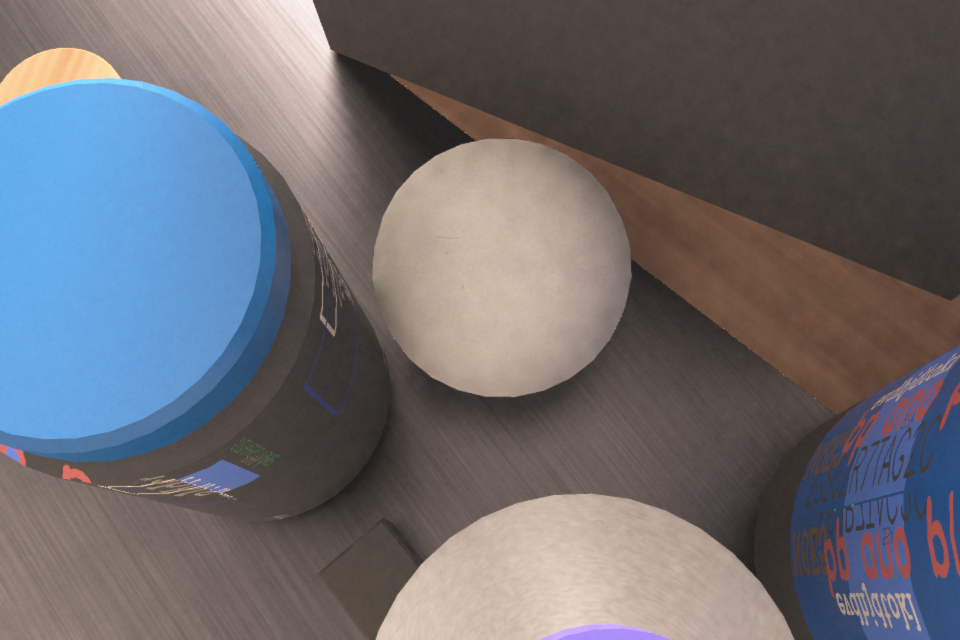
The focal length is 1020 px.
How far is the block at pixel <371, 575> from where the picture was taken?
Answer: around 25.9 cm
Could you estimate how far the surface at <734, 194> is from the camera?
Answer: around 29.0 cm
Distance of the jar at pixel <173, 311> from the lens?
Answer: around 16.6 cm
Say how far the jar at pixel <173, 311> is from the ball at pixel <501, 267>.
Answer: around 8.7 cm
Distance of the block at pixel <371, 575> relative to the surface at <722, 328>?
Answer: around 12.0 cm
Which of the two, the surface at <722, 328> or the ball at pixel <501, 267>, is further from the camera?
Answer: the surface at <722, 328>
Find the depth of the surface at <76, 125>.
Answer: around 17.5 cm
